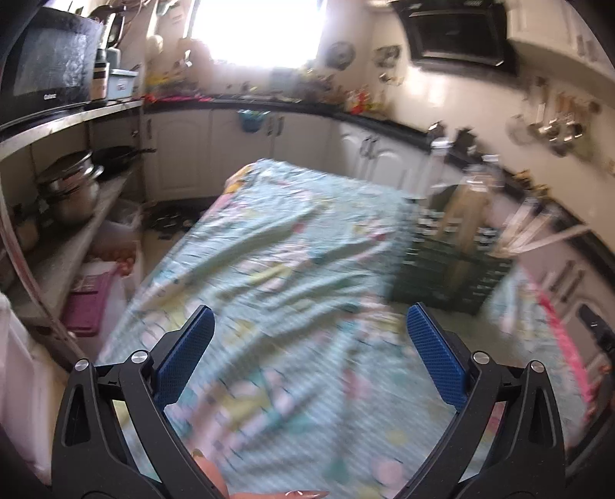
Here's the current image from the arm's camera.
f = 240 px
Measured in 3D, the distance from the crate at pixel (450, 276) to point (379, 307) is 4 inches.
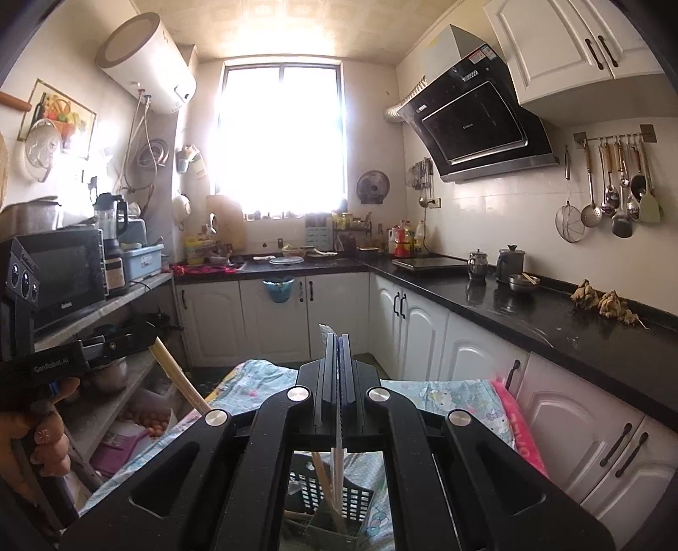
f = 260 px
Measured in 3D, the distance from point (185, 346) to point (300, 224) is 50 inches.
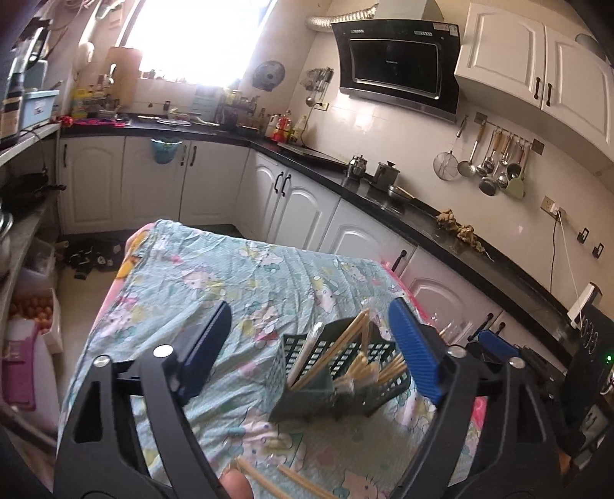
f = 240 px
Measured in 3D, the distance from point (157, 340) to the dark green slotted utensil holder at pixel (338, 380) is 11 inches.
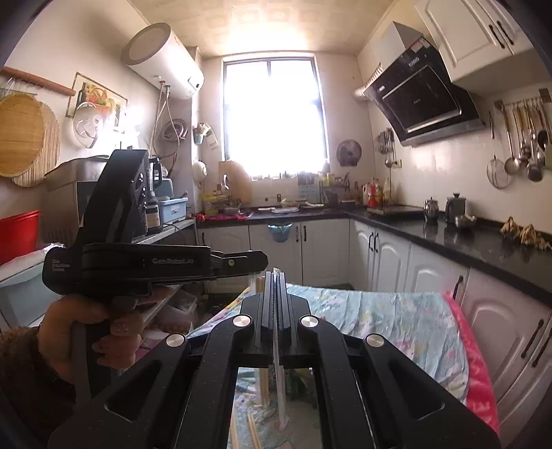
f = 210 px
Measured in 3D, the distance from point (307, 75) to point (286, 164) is 48 inches.
